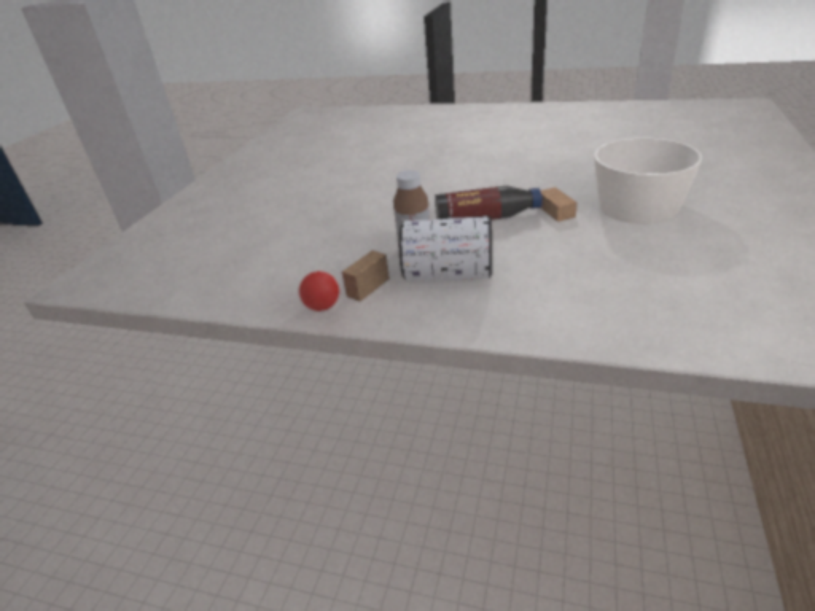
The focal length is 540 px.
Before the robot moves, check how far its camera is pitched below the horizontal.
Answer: 36 deg
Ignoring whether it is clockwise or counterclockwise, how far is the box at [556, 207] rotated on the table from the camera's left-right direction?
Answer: 72 deg
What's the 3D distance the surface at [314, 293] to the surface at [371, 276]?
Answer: 8 cm
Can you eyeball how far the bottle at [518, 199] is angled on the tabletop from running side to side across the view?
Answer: 5 deg
